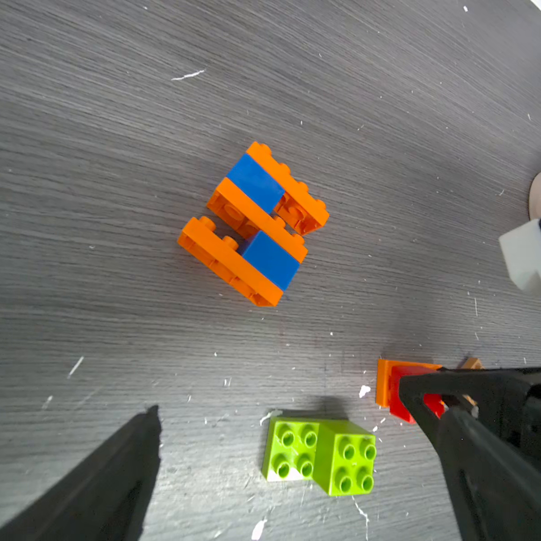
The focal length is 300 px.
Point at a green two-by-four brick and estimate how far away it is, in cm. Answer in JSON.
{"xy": [321, 449], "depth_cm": 19.0}
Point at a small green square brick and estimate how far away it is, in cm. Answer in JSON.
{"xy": [294, 434], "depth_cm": 18.6}
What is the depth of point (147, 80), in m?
0.186
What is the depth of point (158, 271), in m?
0.175
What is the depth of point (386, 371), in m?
0.234
